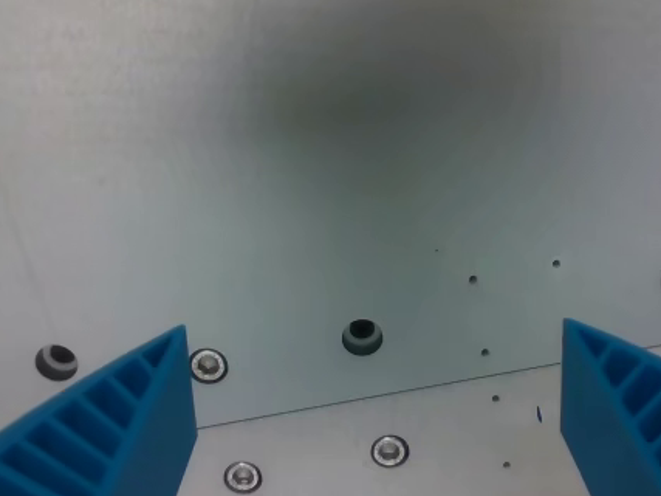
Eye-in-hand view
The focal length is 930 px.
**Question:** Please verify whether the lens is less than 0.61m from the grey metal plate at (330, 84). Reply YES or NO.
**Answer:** YES.

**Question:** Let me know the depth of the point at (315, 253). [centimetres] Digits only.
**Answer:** 39.9

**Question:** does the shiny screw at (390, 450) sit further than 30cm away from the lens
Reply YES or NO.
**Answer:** YES.

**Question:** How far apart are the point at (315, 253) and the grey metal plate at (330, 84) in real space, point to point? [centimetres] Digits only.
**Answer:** 7.4

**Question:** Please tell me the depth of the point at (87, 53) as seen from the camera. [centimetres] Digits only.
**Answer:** 36.3

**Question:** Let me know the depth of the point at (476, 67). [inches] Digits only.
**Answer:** 14.4

